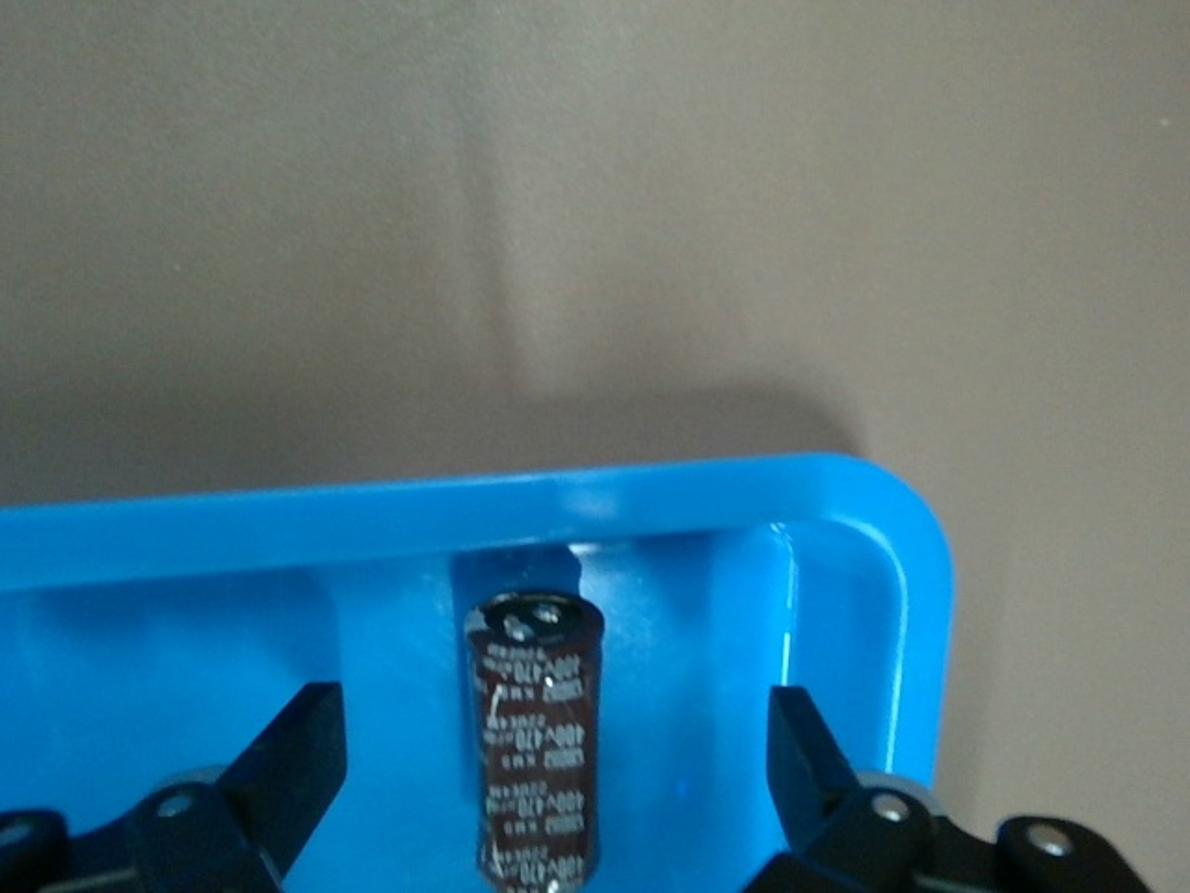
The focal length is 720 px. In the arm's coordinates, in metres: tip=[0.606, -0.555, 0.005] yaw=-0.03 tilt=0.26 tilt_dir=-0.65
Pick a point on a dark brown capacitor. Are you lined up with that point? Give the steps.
Dark brown capacitor: pixel (536, 745)
Going straight down, the gripper lands at: (555, 727)
Offset right in the picture ≈ -0.006 m
Offset up in the picture ≈ 0.008 m, after correcting for the viewing angle (in raw pixels, the point is below the landing spot)
Picture right, in the arm's axes = (cos(yaw), sin(yaw)) = (cos(-0.03), sin(-0.03)) = (1.000, -0.030)
Picture up, in the arm's axes = (-sin(yaw), cos(yaw)) = (0.030, 1.000)
Move = offset right * picture right + offset up * picture up = -0.006 * (1.000, -0.030) + 0.008 * (0.030, 1.000) = (-0.006, 0.008) m
Goal = tip + move = (0.606, -0.555) + (-0.006, 0.008) = (0.600, -0.547) m
Length of the move = sqrt((-0.006)^2 + 0.008^2) = 0.010 m
Lined up (within 0.02 m)? 0.010 < 0.02, so yes
